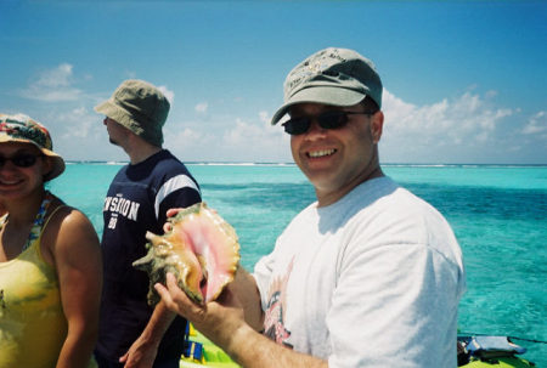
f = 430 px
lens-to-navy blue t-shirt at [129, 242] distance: 124 cm
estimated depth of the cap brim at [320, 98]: 74 cm
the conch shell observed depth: 76 cm
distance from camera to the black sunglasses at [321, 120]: 80 cm
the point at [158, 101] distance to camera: 145 cm
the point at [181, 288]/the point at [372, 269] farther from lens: the point at [181, 288]
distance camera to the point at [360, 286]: 59 cm
